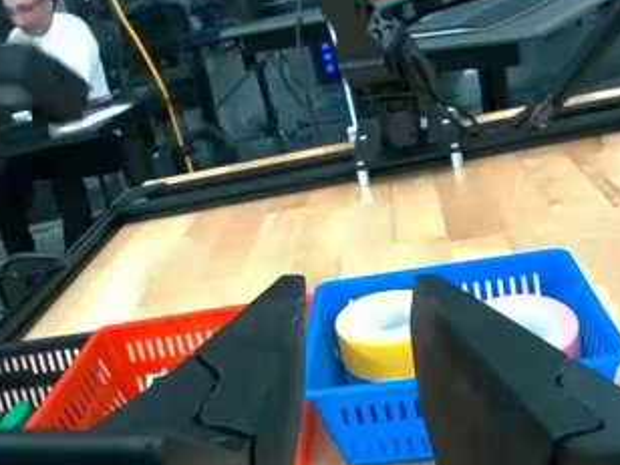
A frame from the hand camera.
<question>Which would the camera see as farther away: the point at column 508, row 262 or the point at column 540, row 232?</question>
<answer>The point at column 540, row 232, I'd say.</answer>
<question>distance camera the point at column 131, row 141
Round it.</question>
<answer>I'd estimate 93 inches.</answer>
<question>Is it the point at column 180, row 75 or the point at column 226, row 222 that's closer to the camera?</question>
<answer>The point at column 226, row 222, I think.</answer>
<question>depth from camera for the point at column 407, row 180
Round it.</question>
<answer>29 inches, roughly.</answer>
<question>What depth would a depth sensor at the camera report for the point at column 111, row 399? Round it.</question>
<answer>Estimated at 17 inches.</answer>
